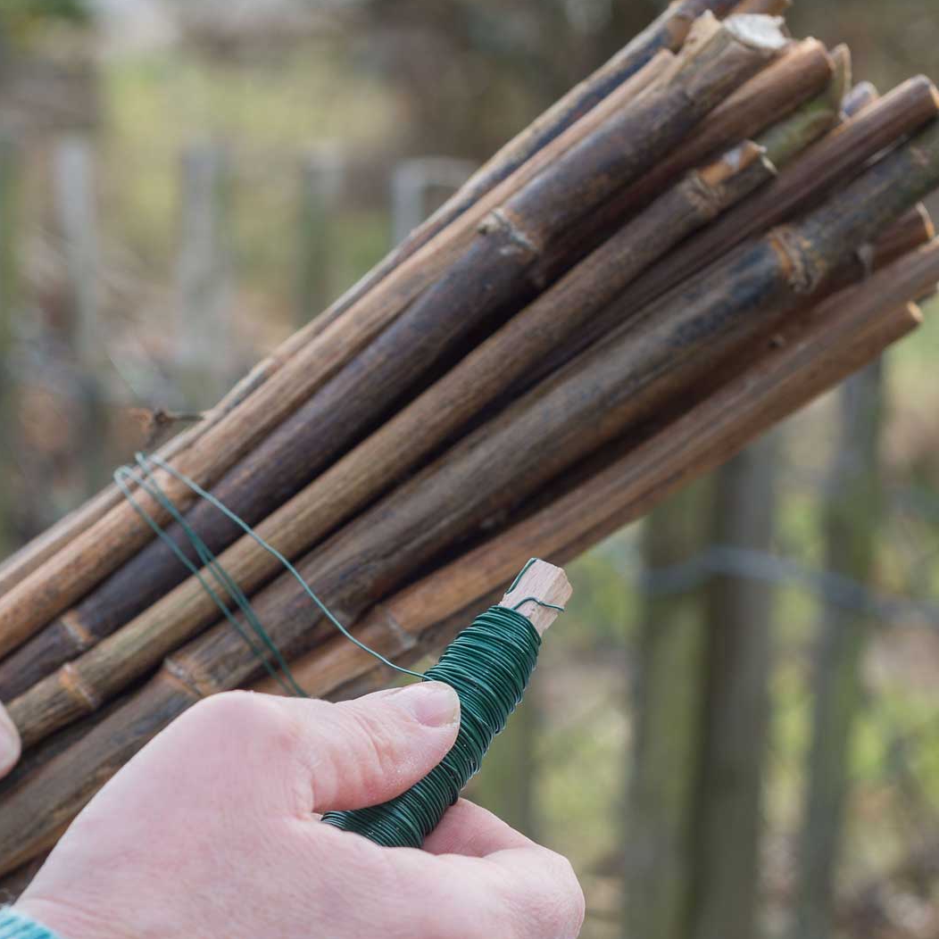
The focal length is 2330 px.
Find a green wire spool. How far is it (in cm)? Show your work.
Position in the image: (485, 706)
Opposite edges: (385, 843), (553, 568)
Size in pixels = sqrt((553 - 385)**2 + (843 - 568)**2) = 322 px
True size ~ 7.2 cm
Distance from the camera = focal length * true size / size in pixels = 2330 * 7.2 / 322 = 52.1 cm
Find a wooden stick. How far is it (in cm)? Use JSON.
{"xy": [364, 543], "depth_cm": 56.9}
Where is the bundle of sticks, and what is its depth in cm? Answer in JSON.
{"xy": [336, 470], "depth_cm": 57.7}
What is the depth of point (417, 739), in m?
0.500
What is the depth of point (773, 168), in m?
0.545
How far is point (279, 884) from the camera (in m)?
0.477
